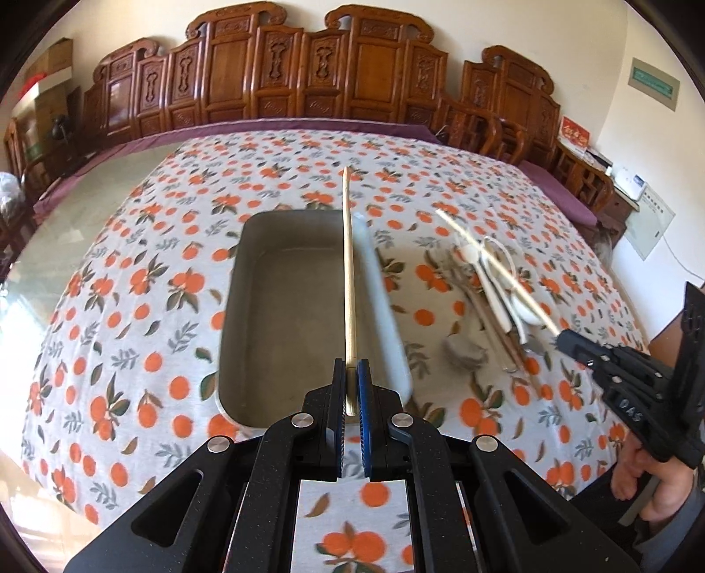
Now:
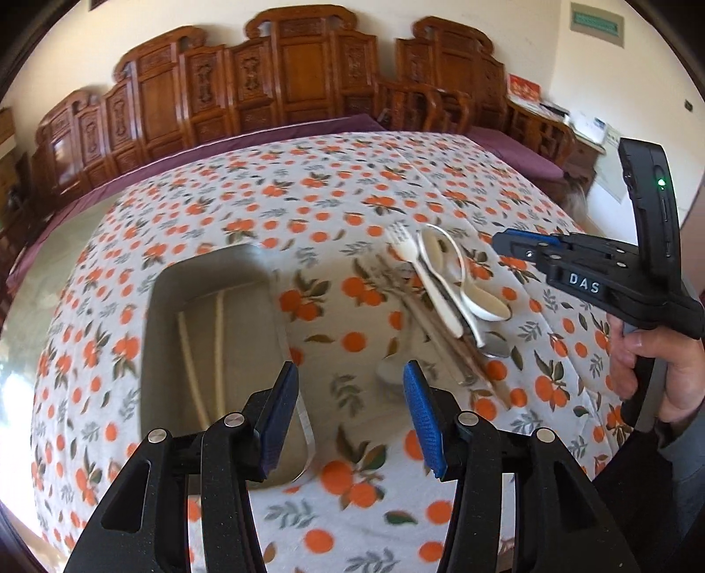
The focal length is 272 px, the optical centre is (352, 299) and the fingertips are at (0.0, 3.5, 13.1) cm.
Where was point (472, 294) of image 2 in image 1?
[521, 301]
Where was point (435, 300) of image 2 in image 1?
[490, 299]
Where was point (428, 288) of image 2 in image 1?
[485, 288]
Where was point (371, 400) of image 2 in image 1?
[435, 369]
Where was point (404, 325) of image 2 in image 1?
[465, 313]
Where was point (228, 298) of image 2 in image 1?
[310, 257]
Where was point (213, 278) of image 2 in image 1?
[299, 235]
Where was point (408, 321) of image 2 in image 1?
[469, 310]
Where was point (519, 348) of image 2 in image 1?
[549, 353]
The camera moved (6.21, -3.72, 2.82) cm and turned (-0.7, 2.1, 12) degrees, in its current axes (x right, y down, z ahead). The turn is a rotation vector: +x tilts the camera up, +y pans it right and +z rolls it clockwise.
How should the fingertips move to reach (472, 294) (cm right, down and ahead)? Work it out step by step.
Same point in image 1: (521, 301)
Lens distortion: too large to triangulate
Estimated depth: about 26.0 cm
Right of the camera: about 12.3 cm
Down from the camera: about -0.5 cm
Offset = (right, down, depth) - fingertips = (12.3, -0.5, 26.0) - (0.0, 3.5, 13.1) = (12.3, -4.0, 12.9) cm
Would the fingertips close on that exact spot? no
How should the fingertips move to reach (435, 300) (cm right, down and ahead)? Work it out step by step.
Same point in image 1: (490, 299)
Lens distortion: too large to triangulate
Estimated depth: about 25.7 cm
Right of the camera: about 8.1 cm
Down from the camera: about 0.1 cm
Offset = (right, down, depth) - fingertips = (8.1, 0.1, 25.7) - (0.0, 3.5, 13.1) = (8.1, -3.4, 12.6) cm
Would the fingertips close on that exact spot? no
